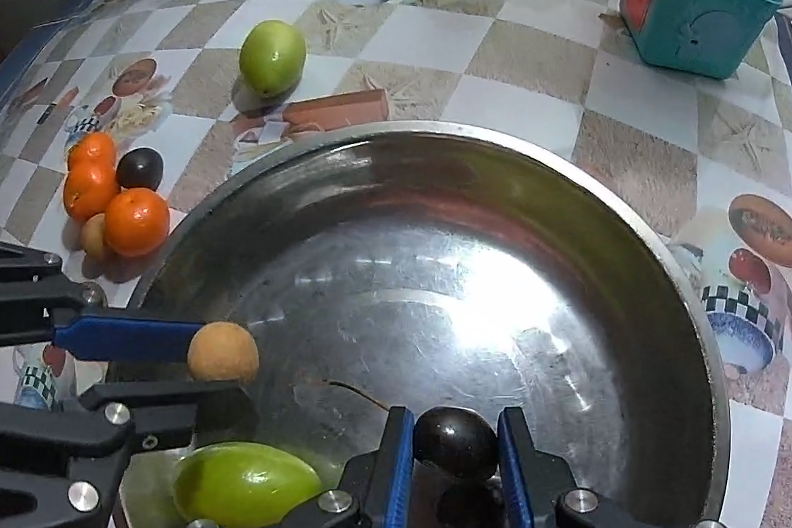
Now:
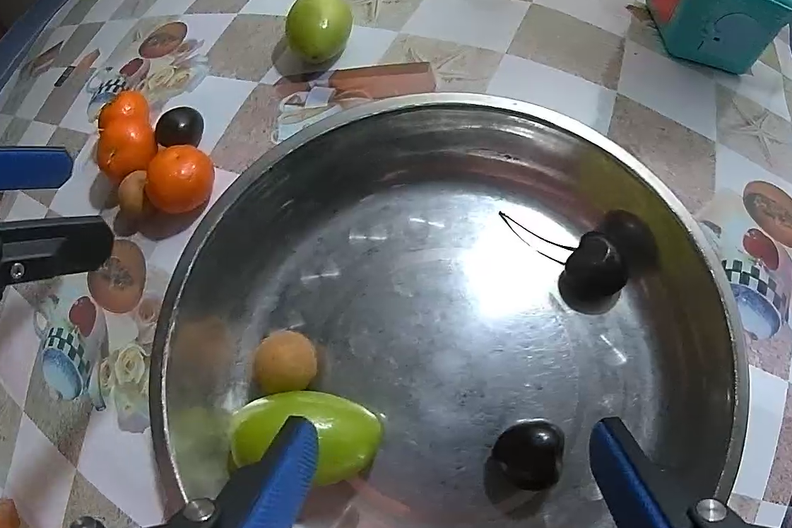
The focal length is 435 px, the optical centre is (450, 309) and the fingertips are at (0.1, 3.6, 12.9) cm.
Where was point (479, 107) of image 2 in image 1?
[422, 134]
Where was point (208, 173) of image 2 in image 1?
[162, 216]
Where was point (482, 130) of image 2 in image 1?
[427, 159]
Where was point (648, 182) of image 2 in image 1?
[607, 204]
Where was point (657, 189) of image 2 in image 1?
[617, 210]
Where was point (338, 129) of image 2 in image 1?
[277, 168]
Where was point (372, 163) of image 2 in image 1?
[316, 201]
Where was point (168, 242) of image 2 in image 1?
[127, 286]
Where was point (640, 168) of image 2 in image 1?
[598, 189]
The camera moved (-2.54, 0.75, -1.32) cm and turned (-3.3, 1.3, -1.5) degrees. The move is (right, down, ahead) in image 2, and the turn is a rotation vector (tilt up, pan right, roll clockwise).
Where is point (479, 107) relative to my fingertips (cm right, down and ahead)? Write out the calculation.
Same point in image 1: (422, 134)
Lens distortion: large, but it mostly cancels out here
With the camera's turn undone = (422, 134) rotated by (3.3, -1.3, 1.5) degrees = (416, 103)
Disparity in x = 416 - 479 = -63 px
Pixels from centre = 416 - 450 = -34 px
Depth = (focal length * move right - pixels from centre * move ahead) / disparity = (435 * (-2.54) - (-34) * (-1.32)) / (-63) = (-1104.9 - 44.88) / (-63) = -1149.78 / (-63) = 18.3 cm
Right of the camera: about 1.3 cm
Down from the camera: about -9.2 cm
Offset = (right, down, depth) - fingertips = (1.3, -9.2, 18.3) - (0.1, 3.6, 12.9) = (1.2, -12.8, 5.4) cm
Between the fingers? no
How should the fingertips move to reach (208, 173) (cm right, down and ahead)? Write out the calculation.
Same point in image 1: (162, 216)
Lens distortion: too large to triangulate
Depth by eye: about 18.5 cm
Right of the camera: about -12.1 cm
Down from the camera: about -6.8 cm
Offset = (right, down, depth) - fingertips = (-12.1, -6.8, 18.5) - (0.1, 3.6, 12.9) = (-12.2, -10.4, 5.6) cm
Between the fingers? no
